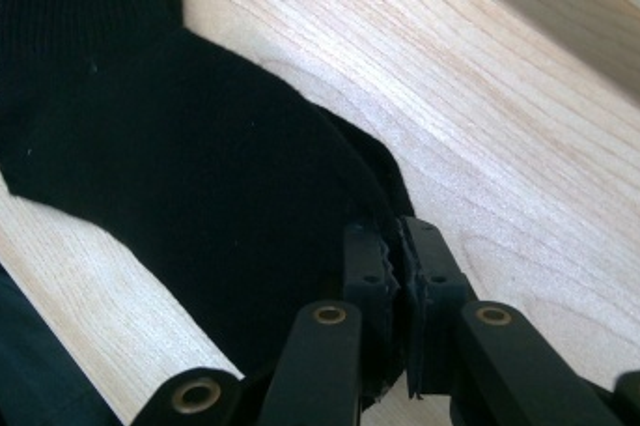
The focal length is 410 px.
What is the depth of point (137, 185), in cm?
14.4
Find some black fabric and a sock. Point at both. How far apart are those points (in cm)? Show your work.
Black fabric: at (32, 404), depth ≈ 21.2 cm
Sock: at (146, 135), depth ≈ 14.5 cm
Offset in the image plane ≈ 15.8 cm
Depth offset = 21.2 − 14.5 = 6.7 cm
Straight-line distance = √(offset in the image plane² + depth offset²) = √(15.8² + 6.7²) = 17.2 cm
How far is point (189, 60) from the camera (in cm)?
14.6
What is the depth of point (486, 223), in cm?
13.3
